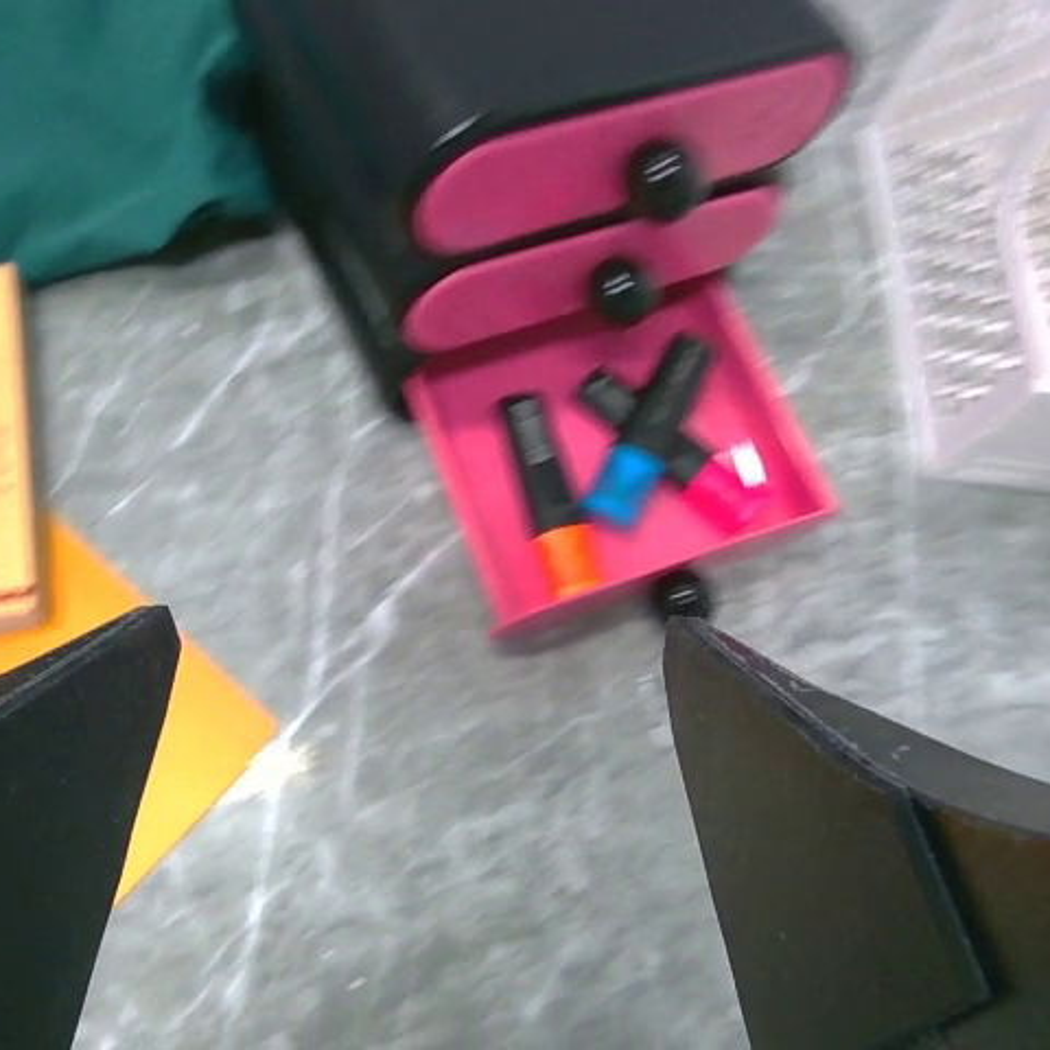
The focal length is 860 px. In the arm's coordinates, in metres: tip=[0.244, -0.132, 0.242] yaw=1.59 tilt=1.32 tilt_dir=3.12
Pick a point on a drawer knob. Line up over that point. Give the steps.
Drawer knob: at (666, 187)
Where the gripper would land: (360, 804)
Gap right in the picture ≈ 0.090 m
Gap up in the picture ≈ 0.193 m
Picture right, in the arm's axes = (cos(yaw), sin(yaw)) = (cos(1.59), sin(1.59)) = (-0.019, 1.000)
Picture up, in the arm's axes = (-sin(yaw), cos(yaw)) = (-1.000, -0.019)
Move = gap right × picture right + gap up × picture up = 0.090 × (-0.019, 1.000) + 0.193 × (-1.000, -0.019) = (-0.195, 0.086) m
Goal = tip + move = (0.244, -0.132) + (-0.195, 0.086) = (0.049, -0.046) m
Distance to move = √((-0.195)² + 0.086²) = 0.213 m
Lined up before moving (within 0.02 m)? 0.213 ≥ 0.02, so no
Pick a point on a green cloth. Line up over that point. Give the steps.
Green cloth: at (49, 136)
Where the gripper would land: (360, 804)
Gap right in the picture ≈ -0.176 m
Gap up in the picture ≈ 0.308 m
Picture right, in the arm's axes = (cos(yaw), sin(yaw)) = (cos(1.59), sin(1.59)) = (-0.019, 1.000)
Picture up, in the arm's axes = (-sin(yaw), cos(yaw)) = (-1.000, -0.019)
Move = gap right × picture right + gap up × picture up = -0.176 × (-0.019, 1.000) + 0.308 × (-1.000, -0.019) = (-0.305, -0.182) m
Goal = tip + move = (0.244, -0.132) + (-0.305, -0.182) = (-0.061, -0.314) m
Distance to move = √((-0.305)² + (-0.182)²) = 0.355 m
Lined up before moving (within 0.02 m)? 0.355 ≥ 0.02, so no
